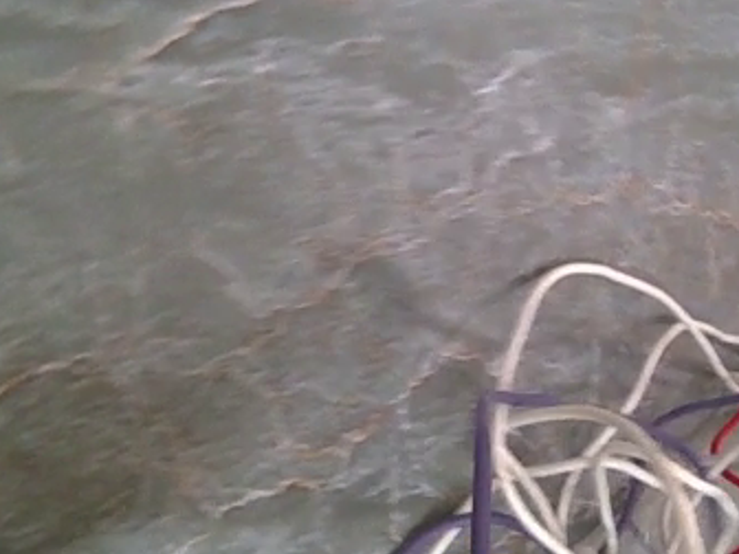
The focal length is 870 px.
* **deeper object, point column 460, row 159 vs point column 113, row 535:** point column 460, row 159
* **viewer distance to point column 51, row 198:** 92 mm
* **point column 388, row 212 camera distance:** 120 mm
